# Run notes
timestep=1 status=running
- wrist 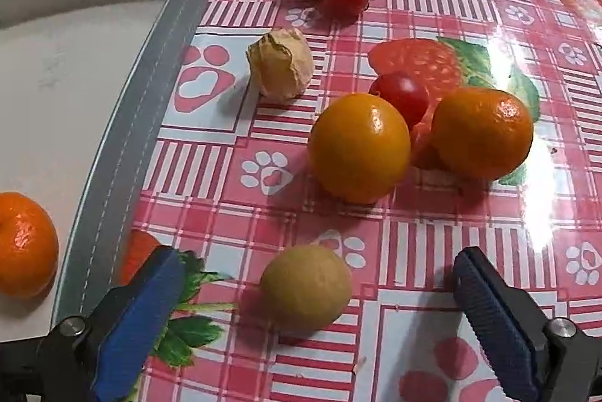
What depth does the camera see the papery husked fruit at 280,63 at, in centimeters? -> About 14.0 centimeters.
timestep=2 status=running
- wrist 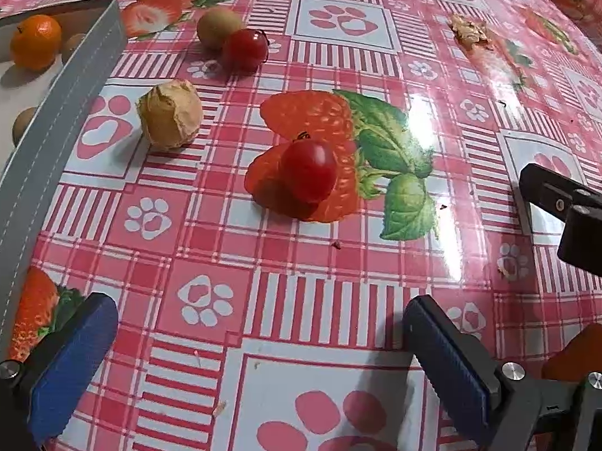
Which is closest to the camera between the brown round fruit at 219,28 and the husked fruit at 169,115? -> The husked fruit.
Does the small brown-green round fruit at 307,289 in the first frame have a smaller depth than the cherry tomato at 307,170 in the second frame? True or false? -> True.
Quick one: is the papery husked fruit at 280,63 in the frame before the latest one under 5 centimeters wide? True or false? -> True.
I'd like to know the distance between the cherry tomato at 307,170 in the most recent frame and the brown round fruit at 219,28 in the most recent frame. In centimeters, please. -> About 10.5 centimeters.
